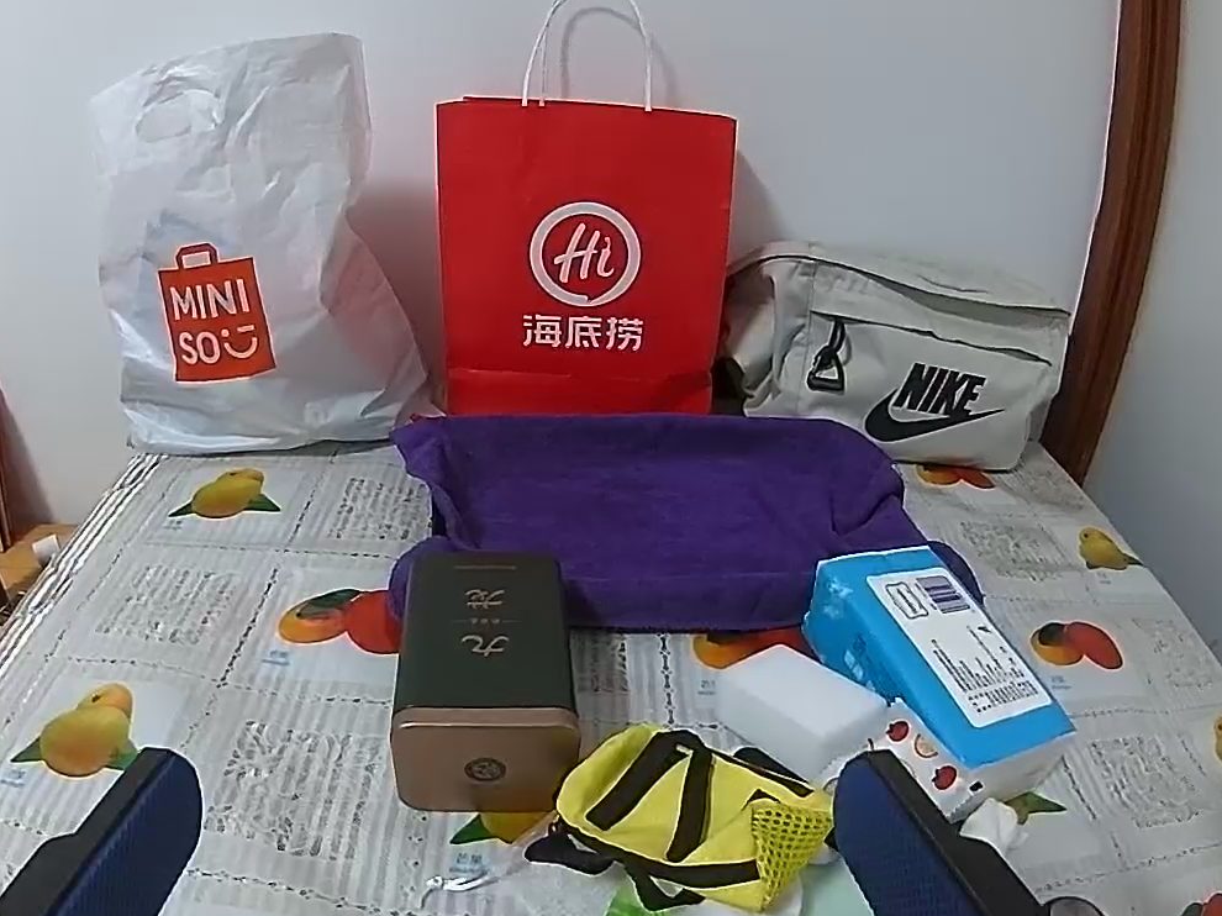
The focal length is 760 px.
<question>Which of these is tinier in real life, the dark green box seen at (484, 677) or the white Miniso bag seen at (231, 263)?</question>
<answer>the dark green box</answer>
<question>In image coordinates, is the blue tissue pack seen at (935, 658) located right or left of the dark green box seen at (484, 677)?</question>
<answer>right</answer>
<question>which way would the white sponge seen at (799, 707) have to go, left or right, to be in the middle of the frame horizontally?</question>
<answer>left</answer>
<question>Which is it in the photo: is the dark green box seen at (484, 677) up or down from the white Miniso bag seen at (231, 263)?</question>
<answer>down</answer>
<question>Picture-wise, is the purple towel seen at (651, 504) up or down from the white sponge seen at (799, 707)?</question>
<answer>up</answer>
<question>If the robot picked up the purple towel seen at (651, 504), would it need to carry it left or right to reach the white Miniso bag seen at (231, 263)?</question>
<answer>left</answer>
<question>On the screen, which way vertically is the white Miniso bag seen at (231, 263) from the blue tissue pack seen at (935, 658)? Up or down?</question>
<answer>up</answer>
